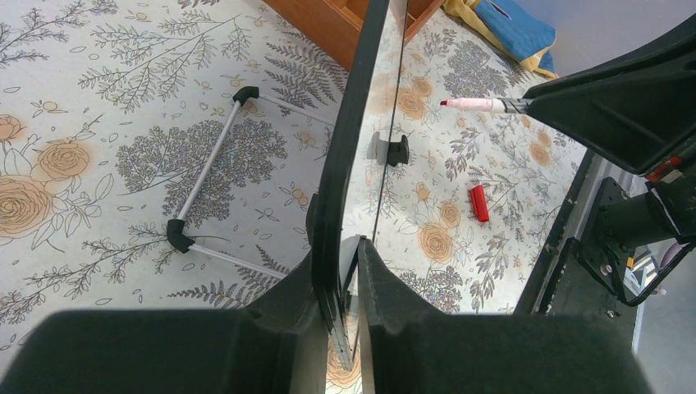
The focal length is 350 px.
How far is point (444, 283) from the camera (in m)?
0.331
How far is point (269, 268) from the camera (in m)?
0.265
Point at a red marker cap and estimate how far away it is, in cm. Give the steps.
Position in the image: (477, 192)
Opposite edges: (475, 186), (483, 222)
Apparent span = √((483 - 475)² + (222 - 186)²) = 37 px
True span ≈ 4.0 cm
Distance = focal length · true span / apparent span = 350 · 4.0 / 37 = 37.8 cm
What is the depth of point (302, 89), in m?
0.351
